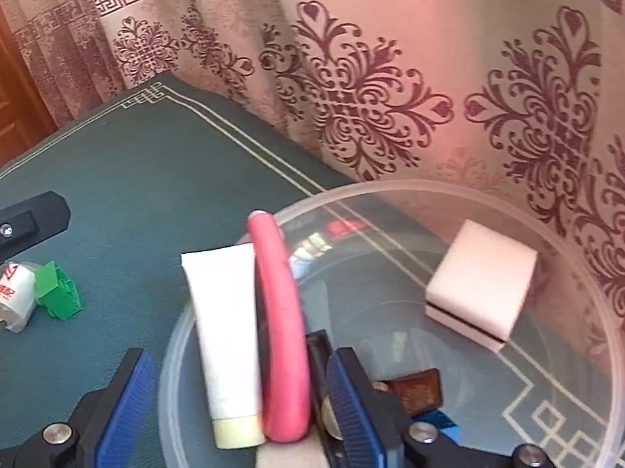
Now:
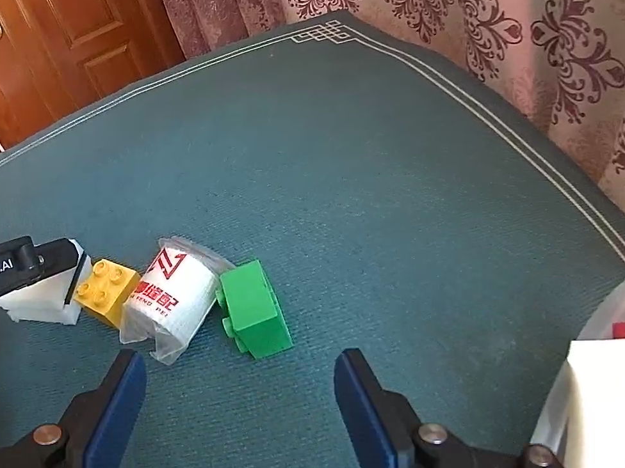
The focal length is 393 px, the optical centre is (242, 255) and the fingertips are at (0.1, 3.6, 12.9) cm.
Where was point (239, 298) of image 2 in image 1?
[41, 281]
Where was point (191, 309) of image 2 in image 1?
[23, 294]
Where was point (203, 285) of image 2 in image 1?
[28, 280]
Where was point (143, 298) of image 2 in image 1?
out of view
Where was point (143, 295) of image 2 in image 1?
out of view
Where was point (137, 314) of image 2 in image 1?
out of view
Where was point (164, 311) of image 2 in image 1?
[7, 297]
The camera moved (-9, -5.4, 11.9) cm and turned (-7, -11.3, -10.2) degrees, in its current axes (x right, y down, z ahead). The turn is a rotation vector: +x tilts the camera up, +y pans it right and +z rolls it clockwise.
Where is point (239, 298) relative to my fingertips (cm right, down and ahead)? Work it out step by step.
Match in image 1: (41, 281)
Lens distortion: too large to triangulate
Estimated depth ≈ 16.5 cm
Right of the camera = (x - centre x) × depth / focal length = (239 - 242) × 16.5 / 393 = -0.1 cm
Down from the camera = (y - centre y) × depth / focal length = (298 - 255) × 16.5 / 393 = 1.8 cm
Offset = (right, down, depth) - fingertips = (-0.1, 1.8, 16.5) - (0.1, 3.6, 12.9) = (-0.2, -1.8, 3.6) cm
Between the fingers? no
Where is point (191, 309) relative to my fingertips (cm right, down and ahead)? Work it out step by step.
Match in image 1: (23, 294)
Lens distortion: significant, but it mostly cancels in the depth
Without the rotation = (23, 294) rotated by (7, 11.3, 10.2) degrees = (116, 215)
Shift in y = 215 - 309 = -94 px
Pixels from centre = 215 - 255 = -40 px
Depth = (focal length × move down - pixels from centre × move ahead) / shift = (393 × (-5.4) - (-40) × 11.9) / (-94) = (-2122.2 - (-476)) / (-94) = -1646.2 / (-94) = 17.5 cm
Right of the camera = (x - centre x) × depth / focal length = (191 - 242) × 17.5 / 393 = -2.3 cm
Down from the camera = (y - centre y) × depth / focal length = (309 - 255) × 17.5 / 393 = 2.4 cm
Offset = (right, down, depth) - fingertips = (-2.3, 2.4, 17.5) - (0.1, 3.6, 12.9) = (-2.4, -1.2, 4.6) cm
Between the fingers? no
